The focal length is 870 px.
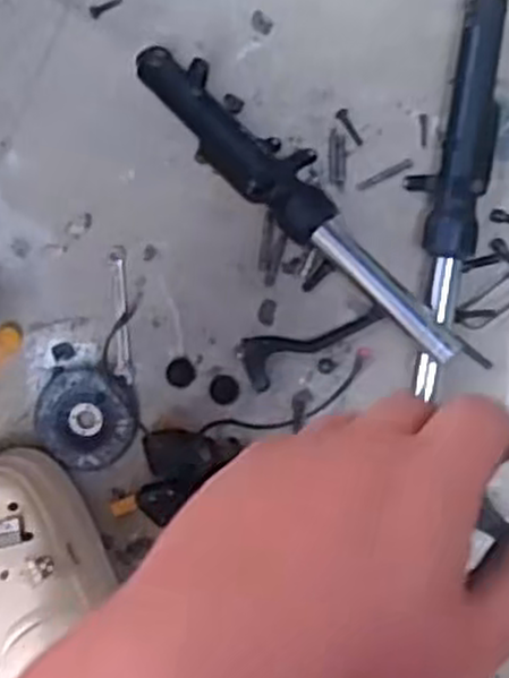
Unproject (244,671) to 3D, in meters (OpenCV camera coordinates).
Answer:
(-0.002, 0.075, 0.197)

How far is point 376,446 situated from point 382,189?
50.8 cm

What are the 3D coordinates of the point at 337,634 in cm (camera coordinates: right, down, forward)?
(1.9, 6.9, 20.3)

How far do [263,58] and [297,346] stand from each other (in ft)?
0.815

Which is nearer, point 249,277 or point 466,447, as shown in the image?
point 466,447

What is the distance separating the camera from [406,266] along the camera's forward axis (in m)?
0.708

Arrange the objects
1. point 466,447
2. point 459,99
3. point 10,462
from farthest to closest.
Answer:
1. point 10,462
2. point 459,99
3. point 466,447

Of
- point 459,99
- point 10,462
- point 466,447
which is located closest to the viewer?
point 466,447

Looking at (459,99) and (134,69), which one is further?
(134,69)

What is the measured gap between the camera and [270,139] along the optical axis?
2.380ft

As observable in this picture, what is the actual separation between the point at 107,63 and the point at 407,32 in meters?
0.259

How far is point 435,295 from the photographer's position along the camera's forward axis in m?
0.680

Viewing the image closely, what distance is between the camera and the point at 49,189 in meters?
0.779

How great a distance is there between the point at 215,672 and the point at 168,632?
0.64 inches

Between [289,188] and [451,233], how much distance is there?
0.436 feet

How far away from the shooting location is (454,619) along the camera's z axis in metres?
0.219

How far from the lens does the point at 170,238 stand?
0.752 m

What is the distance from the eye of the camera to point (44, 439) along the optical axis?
0.763 metres

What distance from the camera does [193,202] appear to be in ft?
2.440

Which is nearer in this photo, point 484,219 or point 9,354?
point 484,219

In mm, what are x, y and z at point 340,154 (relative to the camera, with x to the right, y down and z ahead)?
(73, -156, 726)

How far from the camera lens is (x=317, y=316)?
2.375 ft
